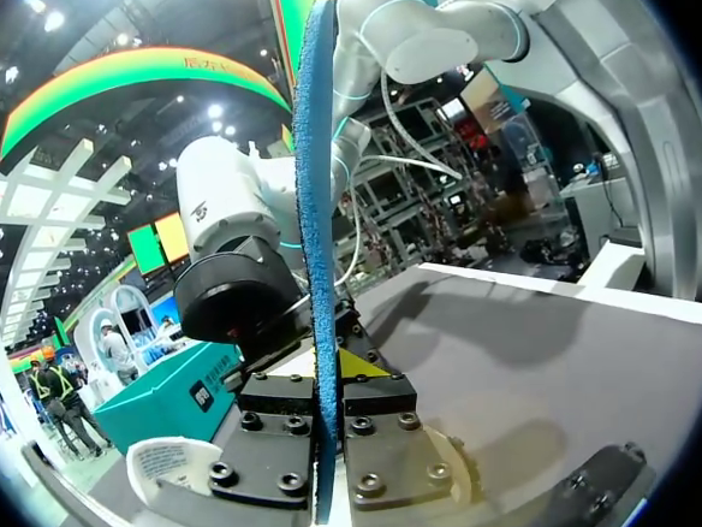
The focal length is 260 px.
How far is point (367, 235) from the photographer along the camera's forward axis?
234.2 cm

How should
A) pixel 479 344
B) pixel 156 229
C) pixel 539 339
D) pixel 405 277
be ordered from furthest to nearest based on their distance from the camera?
pixel 156 229
pixel 405 277
pixel 479 344
pixel 539 339

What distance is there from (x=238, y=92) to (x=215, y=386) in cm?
533.1

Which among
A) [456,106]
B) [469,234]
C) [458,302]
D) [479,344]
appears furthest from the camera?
[456,106]

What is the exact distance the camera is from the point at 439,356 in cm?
33.1

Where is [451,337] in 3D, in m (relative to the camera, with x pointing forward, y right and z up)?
(0.361, 0.156, -0.114)

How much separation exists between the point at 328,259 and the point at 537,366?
26.5cm

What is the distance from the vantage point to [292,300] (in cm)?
18.8

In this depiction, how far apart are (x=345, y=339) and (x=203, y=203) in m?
0.178

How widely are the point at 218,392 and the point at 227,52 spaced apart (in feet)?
17.008

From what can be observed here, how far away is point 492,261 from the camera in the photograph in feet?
8.137

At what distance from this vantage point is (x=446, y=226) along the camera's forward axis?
2539 millimetres

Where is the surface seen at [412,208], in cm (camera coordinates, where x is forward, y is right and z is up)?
(229.8, 58.1, 50.8)

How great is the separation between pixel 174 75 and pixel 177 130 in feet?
6.329

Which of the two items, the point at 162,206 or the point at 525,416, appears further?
the point at 162,206

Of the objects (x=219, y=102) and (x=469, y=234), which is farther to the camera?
(x=219, y=102)

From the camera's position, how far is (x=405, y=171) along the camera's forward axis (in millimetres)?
2287

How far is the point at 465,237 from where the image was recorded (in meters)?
2.899

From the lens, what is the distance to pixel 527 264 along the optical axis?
1.945 m

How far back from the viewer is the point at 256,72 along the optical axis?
3.730 metres

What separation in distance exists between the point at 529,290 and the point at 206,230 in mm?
454

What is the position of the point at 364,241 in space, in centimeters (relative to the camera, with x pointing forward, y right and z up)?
(238.2, 12.9, 20.8)

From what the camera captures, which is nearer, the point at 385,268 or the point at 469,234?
the point at 385,268
